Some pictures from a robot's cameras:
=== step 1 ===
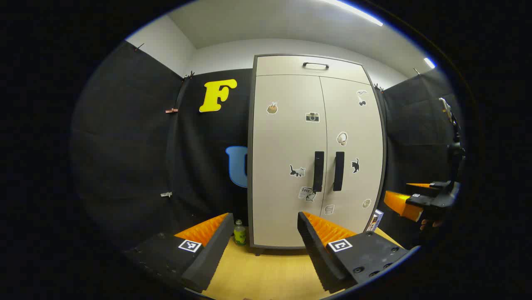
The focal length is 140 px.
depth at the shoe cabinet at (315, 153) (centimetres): 38.5
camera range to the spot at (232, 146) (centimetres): 85.9
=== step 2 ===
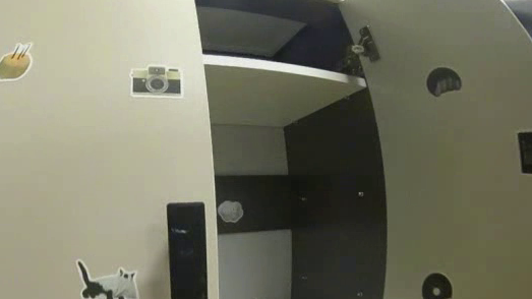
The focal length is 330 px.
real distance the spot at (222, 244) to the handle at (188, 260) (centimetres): 37.8
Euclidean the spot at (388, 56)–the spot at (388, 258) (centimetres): 28.6
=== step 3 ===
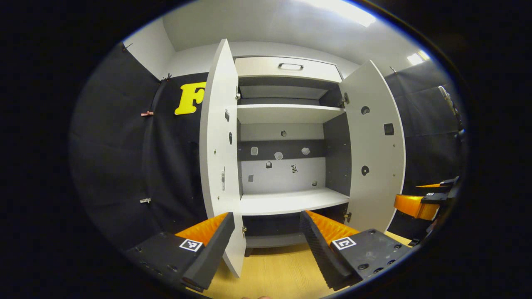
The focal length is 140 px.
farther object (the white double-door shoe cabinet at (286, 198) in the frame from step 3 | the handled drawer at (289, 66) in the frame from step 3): white double-door shoe cabinet
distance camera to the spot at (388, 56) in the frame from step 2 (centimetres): 39.0
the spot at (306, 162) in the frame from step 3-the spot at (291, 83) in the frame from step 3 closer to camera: spot at (291, 83) in the frame from step 3
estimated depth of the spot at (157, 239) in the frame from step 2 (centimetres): 25.4
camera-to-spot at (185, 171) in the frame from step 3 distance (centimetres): 77.0
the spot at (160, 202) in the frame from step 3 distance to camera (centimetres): 68.5
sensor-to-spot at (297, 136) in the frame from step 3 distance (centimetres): 77.0
